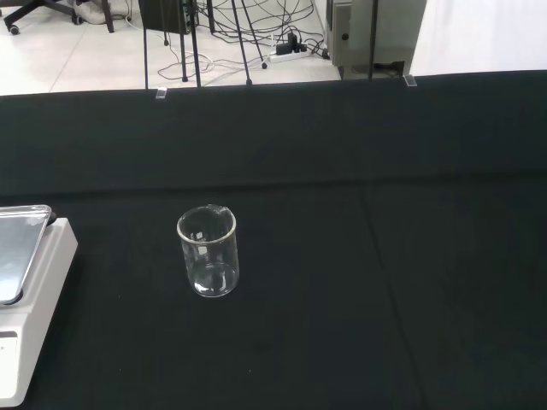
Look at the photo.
Distance from camera to point (185, 102): does it exceed 2 m? Write 1 for yes and 0 for no. -> 0
Distance from camera to point (446, 278): does it exceed 1.5 m? Write 1 for yes and 0 for no. -> 0
Distance from camera to point (150, 143): does it exceed 0.6 m? Write 1 for yes and 0 for no. -> 1
